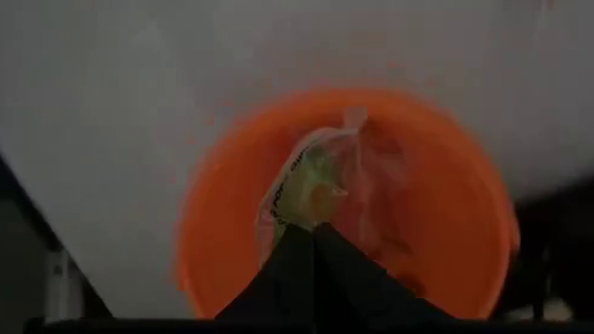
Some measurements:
How much farther into the scene does the spot at (122, 309) lie than the orange bucket near (213, 229)?

Approximately 0.140 m

The spot at (253, 298) and the spot at (159, 313): which one is nearer to the camera?

The spot at (253, 298)

Of the spot at (520, 95) and the spot at (430, 164), which one is farther from the camera?

The spot at (520, 95)

